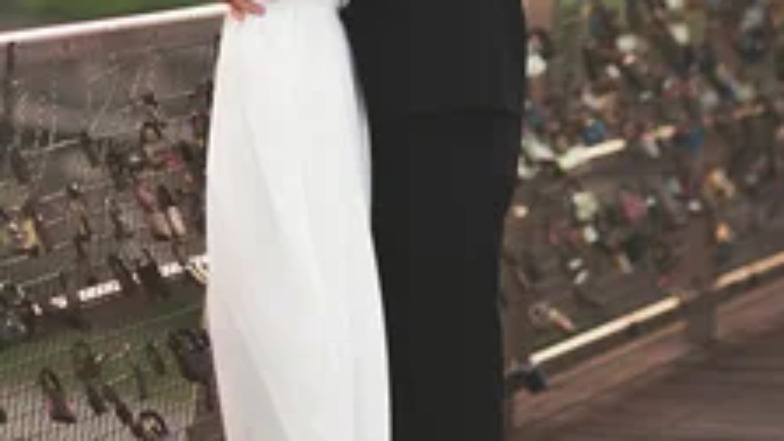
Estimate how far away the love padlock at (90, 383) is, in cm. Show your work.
Opposite edges: (77, 342), (105, 413)
Physical size: about 11.4 cm
Apparent size = sqrt((105 - 77)^2 + (413 - 342)^2) = 76 px
Focal length: about 3980 px
Depth = focal length * physical size / apparent size = 3980 * 11.4 / 76 = 597.0 cm
